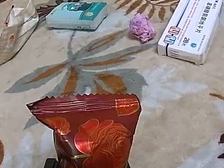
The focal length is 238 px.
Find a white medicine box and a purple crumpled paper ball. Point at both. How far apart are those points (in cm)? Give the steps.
White medicine box: at (191, 26), depth ≈ 23.2 cm
Purple crumpled paper ball: at (141, 28), depth ≈ 25.5 cm
Difference in the image plane ≈ 5.3 cm
Depth difference = 25.5 - 23.2 = 2.3 cm
Distance = sqrt(difference in the image plane^2 + depth difference^2) = sqrt(5.3^2 + 2.3^2) = 5.8 cm
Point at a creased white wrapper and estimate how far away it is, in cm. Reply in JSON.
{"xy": [15, 34], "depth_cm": 30.8}
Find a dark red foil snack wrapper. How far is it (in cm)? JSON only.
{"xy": [98, 142], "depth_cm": 9.2}
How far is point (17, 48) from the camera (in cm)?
32.3
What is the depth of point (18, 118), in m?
0.237
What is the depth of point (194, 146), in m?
0.165
